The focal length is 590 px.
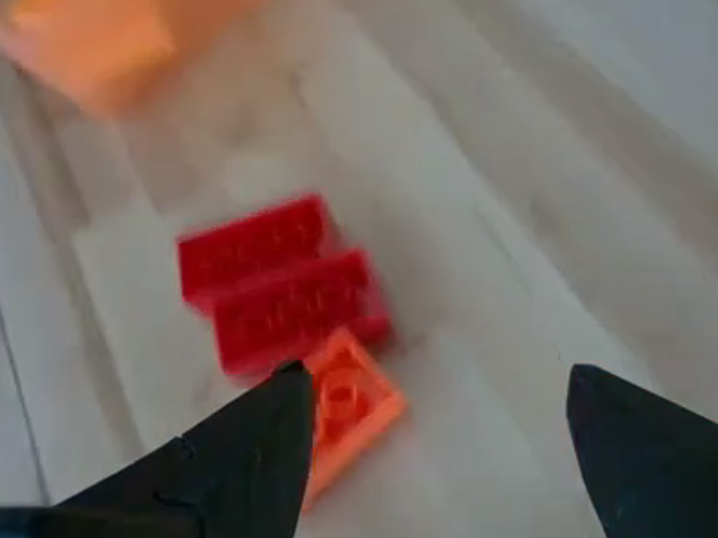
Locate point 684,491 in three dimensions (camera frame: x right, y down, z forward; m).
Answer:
(0.040, 0.027, 0.068)

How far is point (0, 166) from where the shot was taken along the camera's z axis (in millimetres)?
330

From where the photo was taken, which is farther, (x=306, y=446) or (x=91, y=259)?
(x=91, y=259)

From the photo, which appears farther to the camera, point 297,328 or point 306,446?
point 297,328

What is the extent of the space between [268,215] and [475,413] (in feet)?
0.37

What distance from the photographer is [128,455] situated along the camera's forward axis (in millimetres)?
240

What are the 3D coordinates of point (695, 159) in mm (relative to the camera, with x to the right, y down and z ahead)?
(134, -44, 227)

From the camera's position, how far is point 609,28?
0.26 m

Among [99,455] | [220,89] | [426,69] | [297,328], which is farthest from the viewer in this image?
[220,89]

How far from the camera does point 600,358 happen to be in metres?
0.21

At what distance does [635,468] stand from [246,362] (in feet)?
0.53

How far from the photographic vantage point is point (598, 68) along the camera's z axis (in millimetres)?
256

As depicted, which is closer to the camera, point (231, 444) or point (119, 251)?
point (231, 444)

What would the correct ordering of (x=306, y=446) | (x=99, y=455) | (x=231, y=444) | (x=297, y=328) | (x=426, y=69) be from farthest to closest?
(x=426, y=69), (x=99, y=455), (x=297, y=328), (x=306, y=446), (x=231, y=444)

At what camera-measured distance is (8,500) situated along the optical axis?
0.807ft

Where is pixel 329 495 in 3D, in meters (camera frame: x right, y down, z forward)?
(-0.010, 0.082, 0.212)

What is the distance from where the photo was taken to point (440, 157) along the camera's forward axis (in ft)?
0.85

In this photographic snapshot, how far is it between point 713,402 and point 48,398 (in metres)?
0.27

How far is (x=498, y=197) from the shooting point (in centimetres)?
24.3

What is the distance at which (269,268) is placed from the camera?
0.23m

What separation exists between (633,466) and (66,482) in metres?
0.23

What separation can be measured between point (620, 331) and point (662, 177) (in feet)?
0.22

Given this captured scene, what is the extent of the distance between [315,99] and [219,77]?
5.9cm
